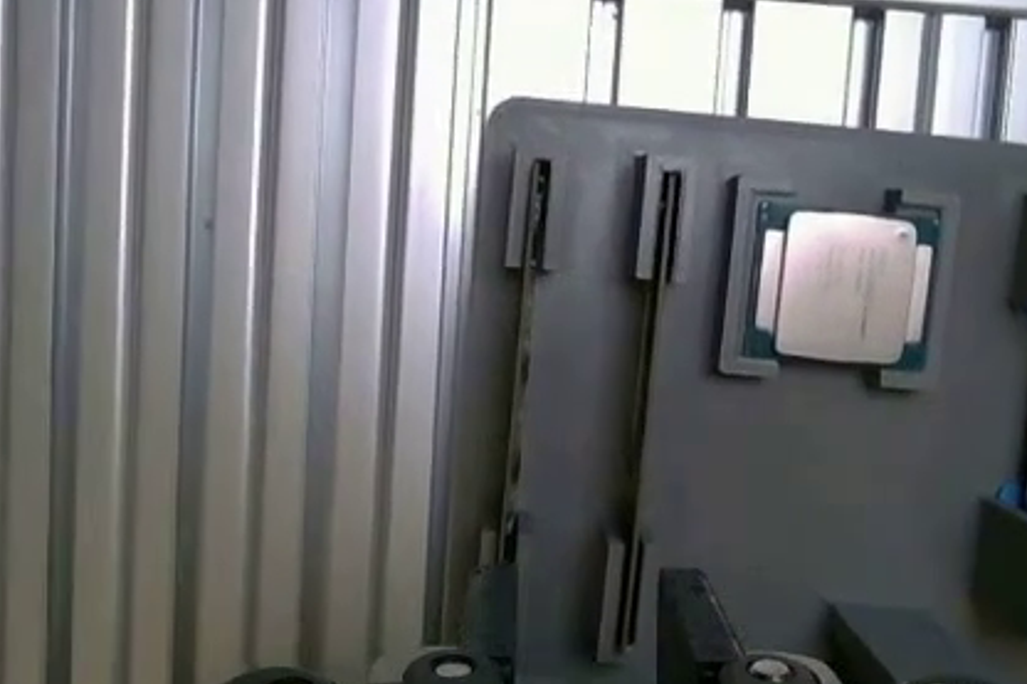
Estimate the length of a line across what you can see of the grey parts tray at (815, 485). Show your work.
True size ~ 17.4 cm
Edge pixels: (458, 387), (1026, 438)
Size in pixels = sqrt((1026 - 458)**2 + (438 - 387)**2) = 570 px
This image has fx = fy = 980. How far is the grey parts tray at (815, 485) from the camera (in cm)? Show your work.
Depth = focal length * true size / size in pixels = 980 * 17.4 / 570 = 29.9 cm
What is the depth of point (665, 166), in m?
0.26
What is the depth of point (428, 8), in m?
0.29
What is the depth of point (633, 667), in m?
0.30
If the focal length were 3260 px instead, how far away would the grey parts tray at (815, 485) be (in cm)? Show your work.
Depth = focal length * true size / size in pixels = 3260 * 17.4 / 570 = 99.5 cm
